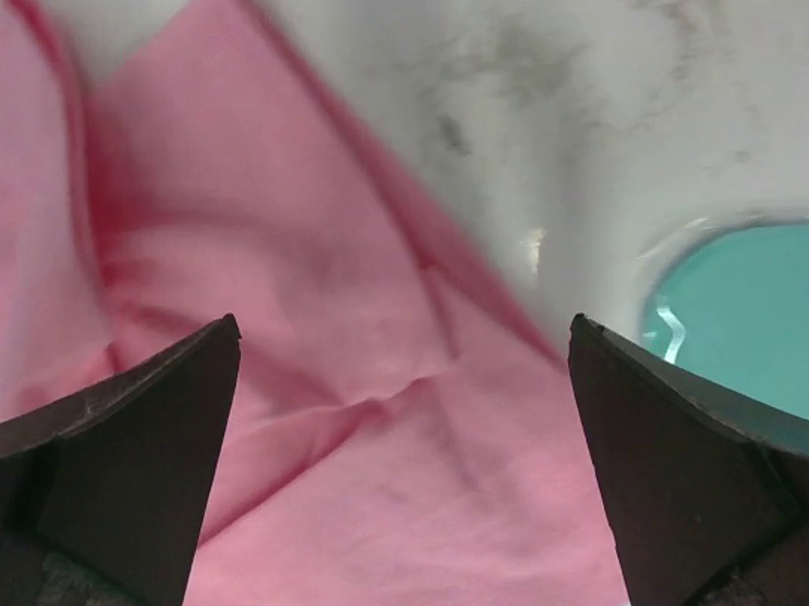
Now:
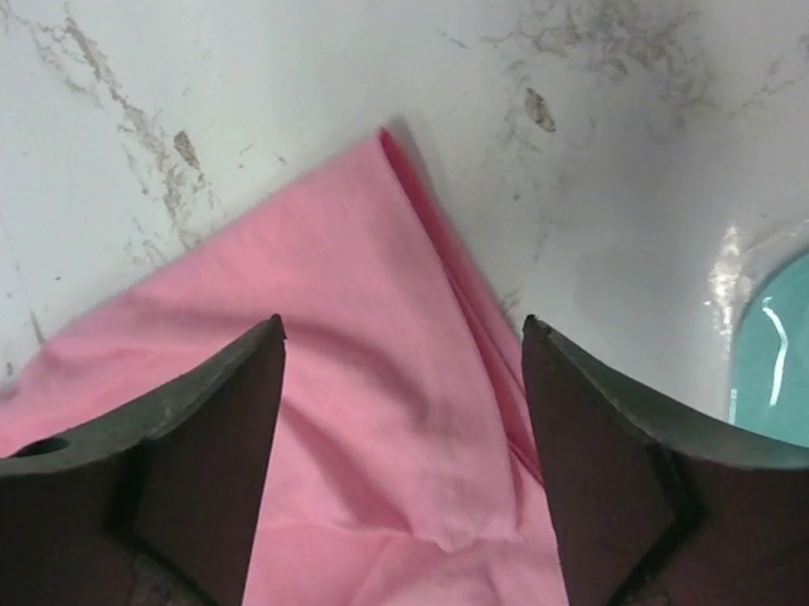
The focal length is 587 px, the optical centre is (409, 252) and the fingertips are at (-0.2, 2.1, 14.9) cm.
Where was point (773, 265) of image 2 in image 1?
[667, 265]
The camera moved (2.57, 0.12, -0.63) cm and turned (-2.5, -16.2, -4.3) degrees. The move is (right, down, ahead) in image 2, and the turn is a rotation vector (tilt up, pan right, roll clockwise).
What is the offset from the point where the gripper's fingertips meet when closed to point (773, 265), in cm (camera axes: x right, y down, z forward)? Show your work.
In image 1: (667, 265)
Lens distortion: small
With the camera's turn undone = (667, 265) rotated by (2.5, 16.2, 4.3) degrees = (899, 269)
Disparity in x = 899 - 773 = 126 px
Pixels from centre = 899 - 409 = 490 px
Depth = (focal length · move right - pixels from centre · move ahead) / disparity = (587 · 2.57 - 490 · (-0.63)) / 126 = (1508.59 - (-308.7)) / 126 = 1817.29 / 126 = 14.4 cm
Right of the camera = (x - centre x) · depth / focal length = (773 - 409) · 14.4 / 587 = 8.9 cm
Down from the camera = (y - centre y) · depth / focal length = (265 - 252) · 14.4 / 587 = 0.3 cm
From the fingertips = (right, down, depth) - fingertips = (8.9, 0.3, 14.4) - (-0.2, 2.1, 14.9) = (9.1, -1.8, -0.5) cm
If I closed now, would that point be between the fingertips? no
